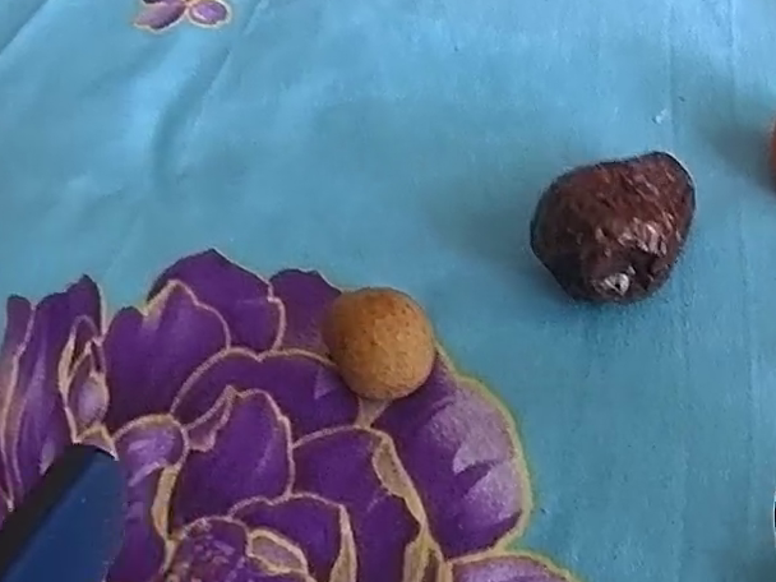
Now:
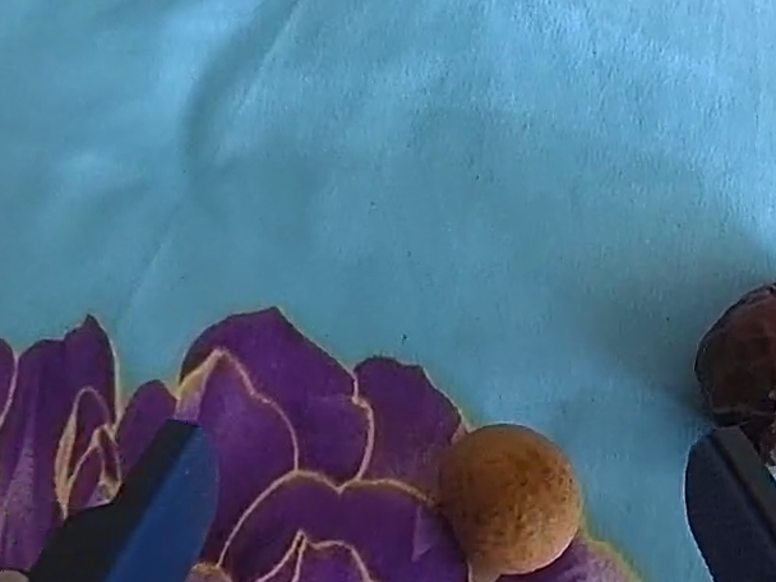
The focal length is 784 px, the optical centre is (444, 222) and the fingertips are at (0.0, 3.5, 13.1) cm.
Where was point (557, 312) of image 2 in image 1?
[426, 225]
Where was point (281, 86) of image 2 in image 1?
[218, 112]
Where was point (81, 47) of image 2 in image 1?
[72, 111]
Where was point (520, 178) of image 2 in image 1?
[395, 141]
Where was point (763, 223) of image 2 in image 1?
[606, 142]
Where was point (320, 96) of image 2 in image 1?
[246, 113]
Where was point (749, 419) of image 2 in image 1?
[565, 263]
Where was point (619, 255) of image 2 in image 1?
[477, 181]
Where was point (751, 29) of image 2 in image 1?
[593, 5]
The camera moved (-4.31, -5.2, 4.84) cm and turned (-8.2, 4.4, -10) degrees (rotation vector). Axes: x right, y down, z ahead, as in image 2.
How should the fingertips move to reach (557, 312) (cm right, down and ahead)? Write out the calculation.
Same point in image 1: (426, 225)
Lens distortion: small
Without the rotation = (426, 225) rotated by (8.2, -4.4, 10) degrees = (375, 104)
Shift in y = 104 - 312 = -208 px
Pixels from centre = 104 - 222 = -118 px
Depth = (focal length × move down - pixels from centre × move ahead) / shift = (784 × (-5.2) - (-118) × 4.84) / (-208) = (-4076.8 - (-571.12)) / (-208) = -3505.68 / (-208) = 16.9 cm
Right of the camera = (x - centre x) × depth / focal length = (557 - 444) × 16.9 / 784 = 2.4 cm
Down from the camera = (y - centre y) × depth / focal length = (312 - 222) × 16.9 / 784 = 1.9 cm
From the fingertips = (right, down, depth) - fingertips = (2.4, 1.9, 16.9) - (0.0, 3.5, 13.1) = (2.4, -1.6, 3.8) cm
If I closed now, would that point be between the fingertips? no
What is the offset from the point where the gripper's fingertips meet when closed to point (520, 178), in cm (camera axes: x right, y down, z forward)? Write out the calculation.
Same point in image 1: (395, 141)
Lens distortion: small
Without the rotation = (395, 141) rotated by (8.2, -4.4, 10) degrees = (358, 12)
Shift in y = 12 - 178 = -166 px
Pixels from centre = 12 - 222 = -210 px
Depth = (focal length × move down - pixels from centre × move ahead) / shift = (784 × (-5.2) - (-210) × 4.84) / (-166) = (-4076.8 - (-1016.4)) / (-166) = -3060.4 / (-166) = 18.4 cm
Right of the camera = (x - centre x) × depth / focal length = (520 - 444) × 18.4 / 784 = 1.8 cm
Down from the camera = (y - centre y) × depth / focal length = (178 - 222) × 18.4 / 784 = -1.0 cm
From the fingertips = (right, down, depth) - fingertips = (1.8, -1.0, 18.4) - (0.0, 3.5, 13.1) = (1.8, -4.5, 5.3) cm
If I closed now, would that point be between the fingertips? no
